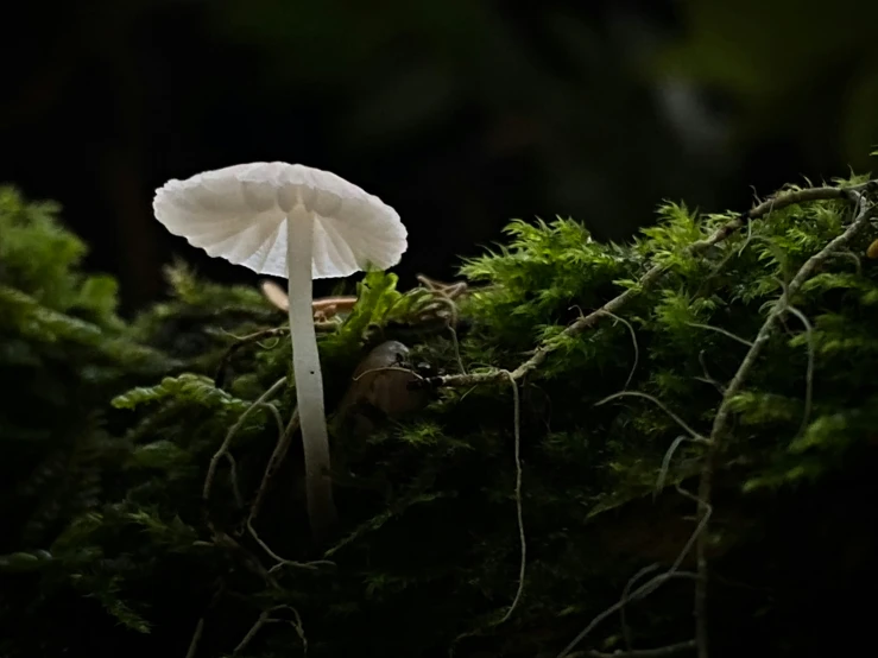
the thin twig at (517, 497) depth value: 104 millimetres
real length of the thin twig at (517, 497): 20 millimetres
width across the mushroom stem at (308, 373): 2 millimetres
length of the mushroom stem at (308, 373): 29 millimetres
